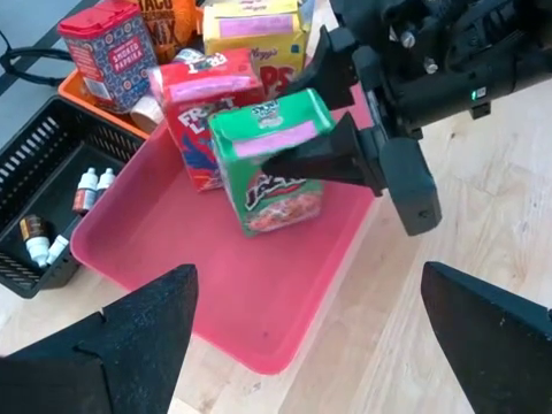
The in-plane displacement between the gripper axis and the yellow carton at (x=258, y=24) amounts to 2 cm left and 9 cm up.
In this image, the green carton at (x=258, y=130) sits on the gripper's left.
Checking the black basket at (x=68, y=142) against the red carton at (x=208, y=85), the one nearer my gripper is the red carton.
The approach depth from the fingertips to the green carton at (x=258, y=130) is about 15 cm.
The approach depth from the fingertips to the pink plastic tray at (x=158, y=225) is about 22 cm.
Depth-wise, along the approach, the yellow carton at (x=258, y=24) lies in front of the fingers by 20 cm.
To aim directly at the green carton at (x=258, y=130), the end effector must shift, in its own camera frame, up.
